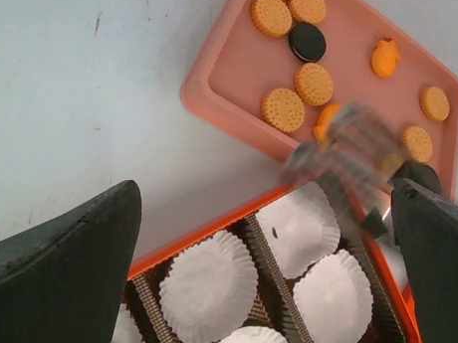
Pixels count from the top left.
Query: How should the gripper move sideways to line up with the pink tray @ column 245, row 64: to the left or to the right?
Result: left
Query: In image coordinates, is the end effector's position right of the cookie @ column 307, row 6?
Result: nope
Query: In image coordinates, must the pink tray @ column 245, row 64 move up or down to reach the cookie @ column 307, row 6?
Result: up
